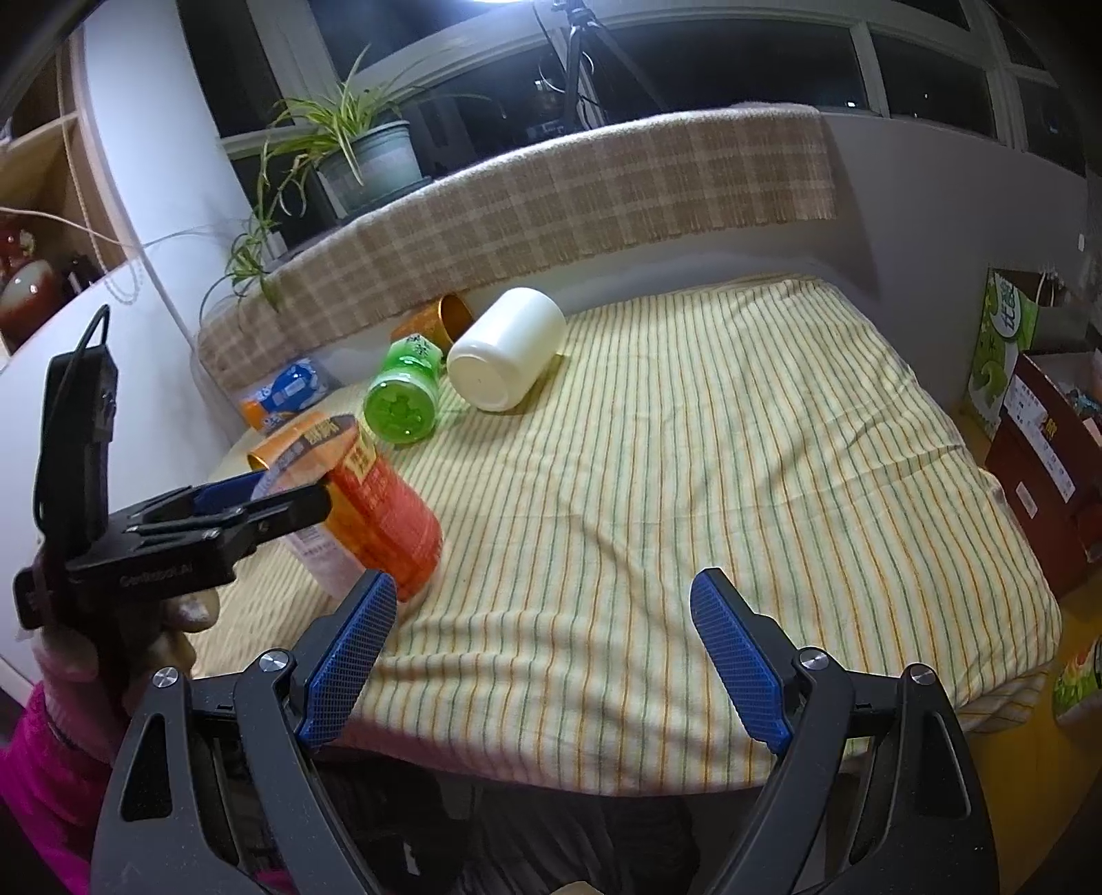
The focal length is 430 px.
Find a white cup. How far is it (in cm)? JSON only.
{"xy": [495, 361], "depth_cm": 30.1}
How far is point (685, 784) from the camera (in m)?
0.121
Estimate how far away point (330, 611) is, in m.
0.239
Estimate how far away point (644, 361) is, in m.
0.329
